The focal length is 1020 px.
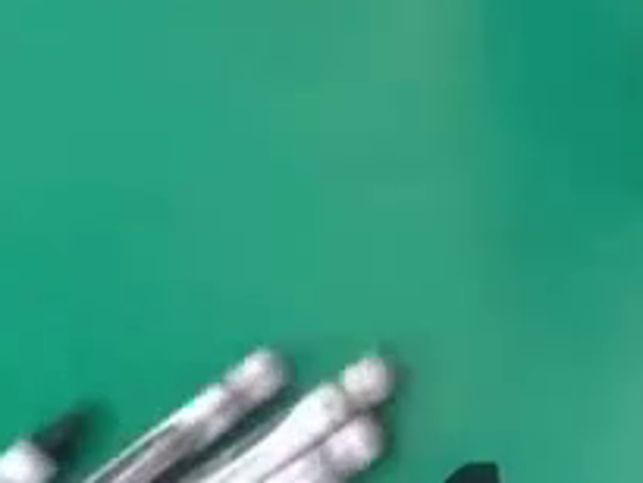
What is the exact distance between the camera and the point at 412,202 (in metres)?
0.21

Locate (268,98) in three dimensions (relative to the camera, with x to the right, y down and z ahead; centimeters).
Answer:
(-1.0, -3.0, 22.9)

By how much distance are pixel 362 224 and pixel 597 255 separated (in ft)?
0.16

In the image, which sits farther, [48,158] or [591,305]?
[48,158]

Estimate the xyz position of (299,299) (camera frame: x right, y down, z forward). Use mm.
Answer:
(-3, 12, 208)

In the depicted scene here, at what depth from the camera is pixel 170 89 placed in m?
0.23

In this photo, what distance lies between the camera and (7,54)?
0.802ft

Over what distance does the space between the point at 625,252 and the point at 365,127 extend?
0.06 meters

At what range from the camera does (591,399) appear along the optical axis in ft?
0.62

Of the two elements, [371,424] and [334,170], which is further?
[334,170]

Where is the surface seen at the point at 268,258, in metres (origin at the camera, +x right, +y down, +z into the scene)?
(-0.010, 0.004, 0.213)

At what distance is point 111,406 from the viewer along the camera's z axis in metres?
0.20

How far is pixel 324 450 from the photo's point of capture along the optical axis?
18.7cm

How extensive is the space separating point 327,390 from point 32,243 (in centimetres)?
7.2

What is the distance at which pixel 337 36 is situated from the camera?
0.23 metres

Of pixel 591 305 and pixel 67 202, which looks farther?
pixel 67 202

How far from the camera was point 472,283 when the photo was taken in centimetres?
20.3

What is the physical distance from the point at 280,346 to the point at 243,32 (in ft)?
0.24

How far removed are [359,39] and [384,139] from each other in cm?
2.6

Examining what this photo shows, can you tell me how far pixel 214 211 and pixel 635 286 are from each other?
8.7 cm

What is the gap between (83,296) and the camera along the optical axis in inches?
8.51
